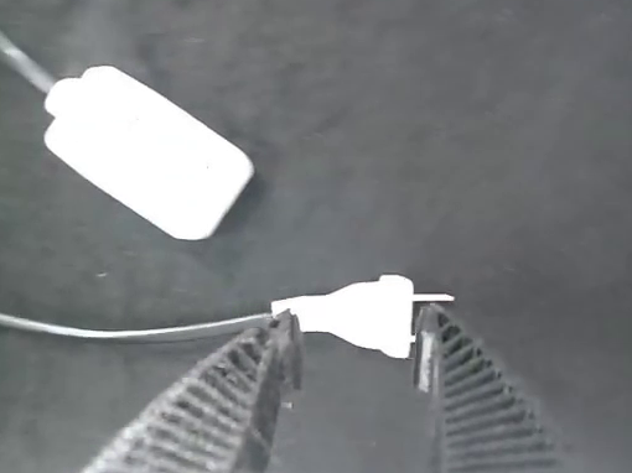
The distance from the camera to the black table at (568, 112) is 18 cm.
The distance between the camera and the spot at (86, 46) comes out to 18 cm.
The actual distance between the spot at (86, 46) and the black table at (568, 112) is close to 15 cm.
The spot at (170, 34) sits deeper in the scene than the spot at (195, 386), by 7 cm.
Along the camera's viewing axis, the spot at (181, 149) is 16 cm out.
